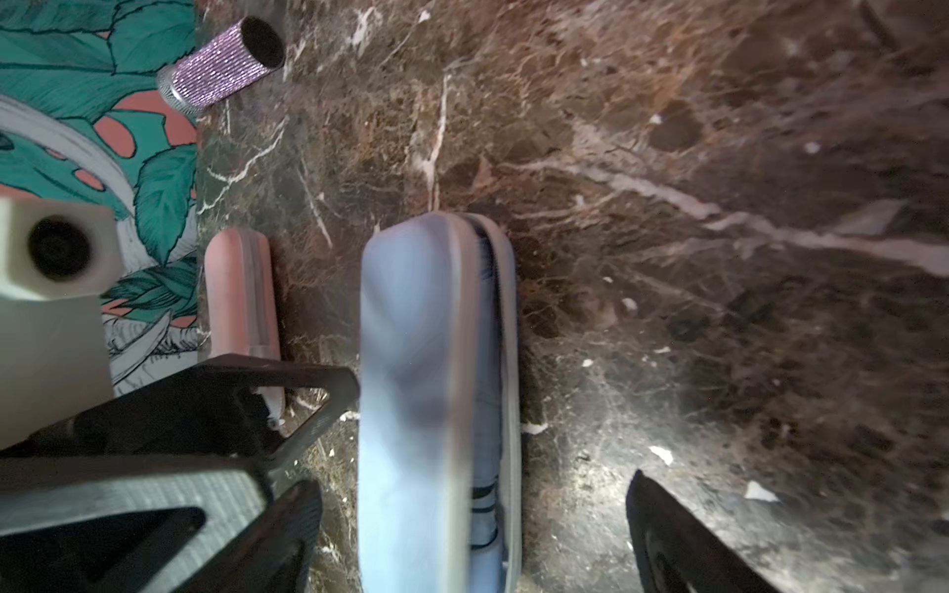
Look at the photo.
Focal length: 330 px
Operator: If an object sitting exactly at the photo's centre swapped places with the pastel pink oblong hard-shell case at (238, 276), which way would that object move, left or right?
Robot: left
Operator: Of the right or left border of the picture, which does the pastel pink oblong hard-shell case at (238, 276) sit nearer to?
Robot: left
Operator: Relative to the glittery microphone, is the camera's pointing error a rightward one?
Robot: yes
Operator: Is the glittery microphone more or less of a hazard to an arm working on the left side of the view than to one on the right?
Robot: more
